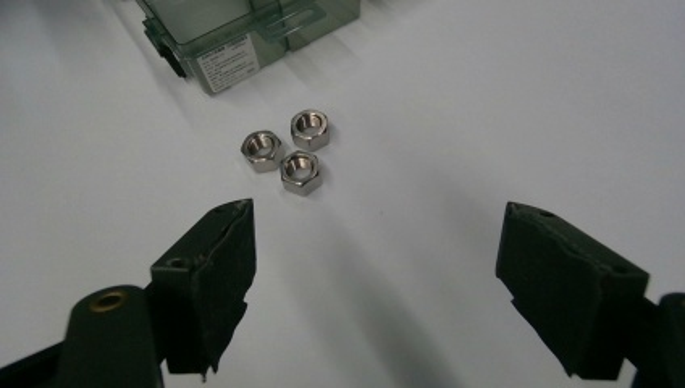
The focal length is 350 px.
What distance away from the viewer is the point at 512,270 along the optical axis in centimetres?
9.1

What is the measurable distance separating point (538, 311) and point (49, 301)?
22.1 cm

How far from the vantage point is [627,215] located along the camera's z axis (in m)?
0.18

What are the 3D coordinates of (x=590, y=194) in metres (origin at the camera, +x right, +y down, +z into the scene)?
(0.131, 0.001, 0.184)

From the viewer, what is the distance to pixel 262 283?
0.17 m

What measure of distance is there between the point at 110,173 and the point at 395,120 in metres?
0.18

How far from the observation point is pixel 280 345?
0.16m

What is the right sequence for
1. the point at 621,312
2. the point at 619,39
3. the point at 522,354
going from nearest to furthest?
the point at 621,312 < the point at 522,354 < the point at 619,39

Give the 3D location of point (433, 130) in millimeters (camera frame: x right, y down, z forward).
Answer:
(55, -38, 210)

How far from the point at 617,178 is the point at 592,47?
100 mm

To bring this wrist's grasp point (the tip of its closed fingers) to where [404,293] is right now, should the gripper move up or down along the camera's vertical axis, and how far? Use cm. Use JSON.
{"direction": "down", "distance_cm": 4.1}

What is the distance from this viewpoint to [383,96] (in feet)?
0.74

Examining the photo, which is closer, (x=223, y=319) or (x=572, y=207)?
(x=223, y=319)

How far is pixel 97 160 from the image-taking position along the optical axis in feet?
0.71

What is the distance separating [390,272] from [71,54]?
0.29 meters

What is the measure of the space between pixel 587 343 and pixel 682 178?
0.18 meters

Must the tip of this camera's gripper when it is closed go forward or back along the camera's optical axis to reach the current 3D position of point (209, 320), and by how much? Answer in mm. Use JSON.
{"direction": "back", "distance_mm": 41}

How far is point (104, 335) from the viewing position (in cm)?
5.6

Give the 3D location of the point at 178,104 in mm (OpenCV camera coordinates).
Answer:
(-109, -60, 234)

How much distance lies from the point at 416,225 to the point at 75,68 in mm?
270

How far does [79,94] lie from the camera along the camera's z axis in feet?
0.80

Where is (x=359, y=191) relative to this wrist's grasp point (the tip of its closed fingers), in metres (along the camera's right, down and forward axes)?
(0.001, -0.008, 0.082)

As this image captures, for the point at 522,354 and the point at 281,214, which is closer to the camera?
the point at 522,354

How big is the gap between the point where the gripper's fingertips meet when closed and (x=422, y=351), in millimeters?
82

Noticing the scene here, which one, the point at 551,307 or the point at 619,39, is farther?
the point at 619,39

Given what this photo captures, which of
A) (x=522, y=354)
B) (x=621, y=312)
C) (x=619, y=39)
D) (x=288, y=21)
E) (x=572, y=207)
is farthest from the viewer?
(x=619, y=39)

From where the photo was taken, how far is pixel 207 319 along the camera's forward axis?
71 millimetres
